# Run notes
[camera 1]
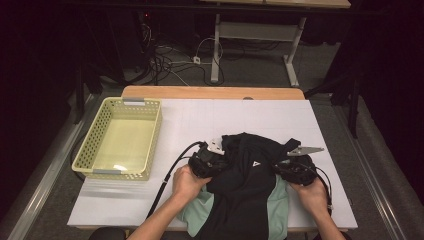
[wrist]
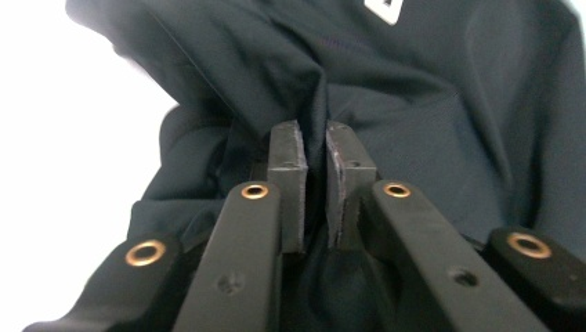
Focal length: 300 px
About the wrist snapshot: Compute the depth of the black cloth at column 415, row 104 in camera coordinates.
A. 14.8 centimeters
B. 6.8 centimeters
A
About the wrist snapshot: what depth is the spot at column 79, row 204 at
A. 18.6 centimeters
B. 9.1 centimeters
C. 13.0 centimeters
C
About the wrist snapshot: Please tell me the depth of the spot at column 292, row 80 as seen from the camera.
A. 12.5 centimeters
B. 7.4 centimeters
A
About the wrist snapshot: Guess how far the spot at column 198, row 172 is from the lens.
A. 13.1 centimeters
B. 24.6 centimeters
A
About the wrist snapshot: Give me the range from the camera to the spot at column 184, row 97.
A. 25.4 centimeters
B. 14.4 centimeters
B
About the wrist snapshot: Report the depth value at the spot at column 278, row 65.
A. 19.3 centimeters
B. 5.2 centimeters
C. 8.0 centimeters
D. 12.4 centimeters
D
